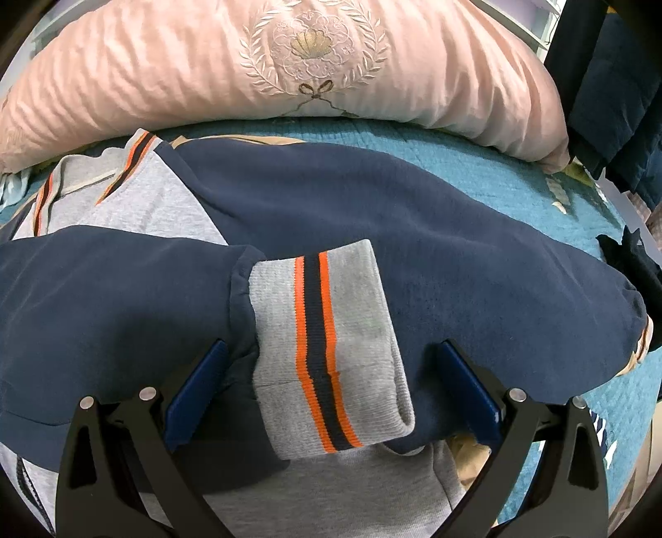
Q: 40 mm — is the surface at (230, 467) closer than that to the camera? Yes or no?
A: No.
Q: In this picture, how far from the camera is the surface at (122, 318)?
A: 97 mm.
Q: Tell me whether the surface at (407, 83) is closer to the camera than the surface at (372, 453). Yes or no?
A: No.
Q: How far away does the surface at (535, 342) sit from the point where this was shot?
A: 108 mm.
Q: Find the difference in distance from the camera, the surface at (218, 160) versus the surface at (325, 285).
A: 51 mm.
